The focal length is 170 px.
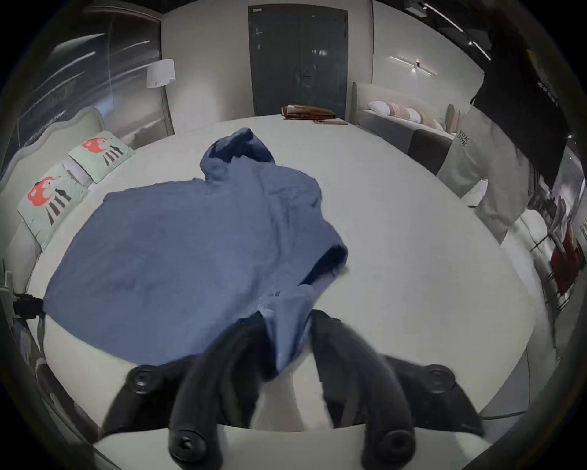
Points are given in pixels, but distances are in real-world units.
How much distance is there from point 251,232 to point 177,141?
89.0 centimetres

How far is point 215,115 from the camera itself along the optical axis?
6.757ft

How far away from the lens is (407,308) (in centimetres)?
13.5

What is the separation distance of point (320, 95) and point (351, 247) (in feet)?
9.624

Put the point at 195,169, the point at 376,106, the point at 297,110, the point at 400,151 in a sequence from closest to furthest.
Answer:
the point at 195,169 → the point at 400,151 → the point at 297,110 → the point at 376,106

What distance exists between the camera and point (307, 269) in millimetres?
145

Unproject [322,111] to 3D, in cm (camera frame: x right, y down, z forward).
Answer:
(15.4, -67.1, 77.4)

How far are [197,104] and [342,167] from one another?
2.831 metres

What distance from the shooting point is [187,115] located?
1.915m

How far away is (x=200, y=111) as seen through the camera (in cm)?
194.6

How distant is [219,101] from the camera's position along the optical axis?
75.79 inches

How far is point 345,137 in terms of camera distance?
532 millimetres

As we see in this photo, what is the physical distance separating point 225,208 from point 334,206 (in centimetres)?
15.3

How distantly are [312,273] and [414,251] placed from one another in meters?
0.142

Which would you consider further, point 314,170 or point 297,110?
point 297,110

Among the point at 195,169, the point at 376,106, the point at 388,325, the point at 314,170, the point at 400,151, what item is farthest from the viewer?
the point at 376,106

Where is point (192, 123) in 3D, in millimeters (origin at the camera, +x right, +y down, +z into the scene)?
(-1563, -1738, 2035)

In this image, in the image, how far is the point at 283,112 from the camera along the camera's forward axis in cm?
95.7

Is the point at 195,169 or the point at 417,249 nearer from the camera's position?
the point at 417,249

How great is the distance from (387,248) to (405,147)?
178.1cm

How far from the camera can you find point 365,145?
0.473 meters

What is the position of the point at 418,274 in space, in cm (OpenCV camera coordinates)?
(14.1, 4.4, 16.2)

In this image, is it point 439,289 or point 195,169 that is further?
point 195,169
